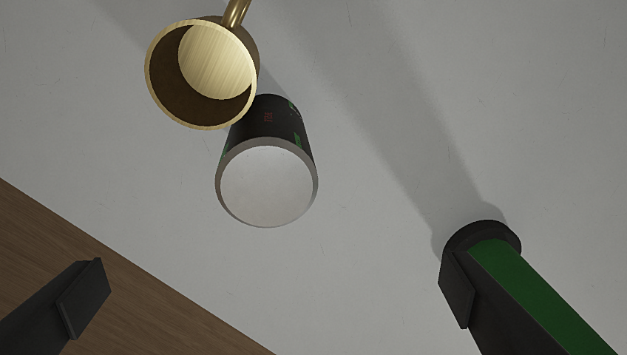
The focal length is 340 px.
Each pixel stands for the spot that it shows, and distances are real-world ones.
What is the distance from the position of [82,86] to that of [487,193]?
415 mm

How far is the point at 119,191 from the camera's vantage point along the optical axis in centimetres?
33.9

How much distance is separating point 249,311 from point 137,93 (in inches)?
11.13

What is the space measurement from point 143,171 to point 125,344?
5.489 ft

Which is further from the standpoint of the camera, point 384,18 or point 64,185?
point 64,185

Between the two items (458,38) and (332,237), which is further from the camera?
(332,237)

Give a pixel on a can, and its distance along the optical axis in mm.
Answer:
(267, 166), 211 mm

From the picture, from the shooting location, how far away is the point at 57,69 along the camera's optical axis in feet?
0.933

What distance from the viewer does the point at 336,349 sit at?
0.479 meters

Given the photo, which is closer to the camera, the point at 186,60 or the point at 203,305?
the point at 186,60

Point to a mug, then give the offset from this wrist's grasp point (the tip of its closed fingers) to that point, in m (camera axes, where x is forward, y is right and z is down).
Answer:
[204, 69], offset (0.197, -0.082, -0.118)

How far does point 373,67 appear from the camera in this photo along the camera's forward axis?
0.312m

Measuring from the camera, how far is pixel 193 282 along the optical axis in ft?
1.311

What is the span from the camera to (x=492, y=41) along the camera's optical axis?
31.4 centimetres

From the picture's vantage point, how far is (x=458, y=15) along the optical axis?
0.300 m

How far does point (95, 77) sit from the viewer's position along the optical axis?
0.953ft

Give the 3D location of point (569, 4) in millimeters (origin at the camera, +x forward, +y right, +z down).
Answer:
(306, 228, -154)

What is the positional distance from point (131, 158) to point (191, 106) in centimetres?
10.5

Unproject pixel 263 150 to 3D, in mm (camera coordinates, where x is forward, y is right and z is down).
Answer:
(206, -30, -16)
